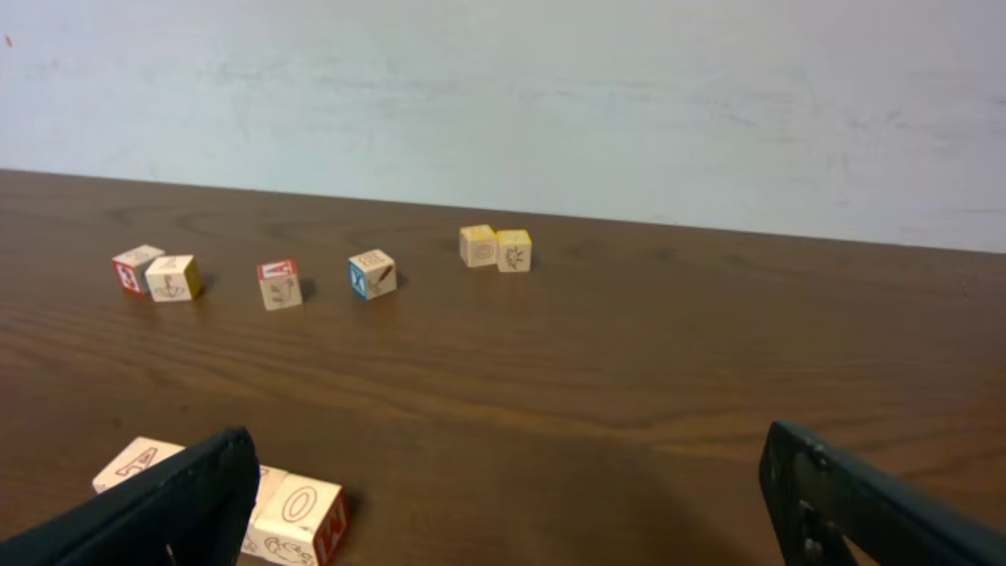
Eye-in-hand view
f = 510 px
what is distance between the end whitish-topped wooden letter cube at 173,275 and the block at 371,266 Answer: 16.2 cm
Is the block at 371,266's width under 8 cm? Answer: yes
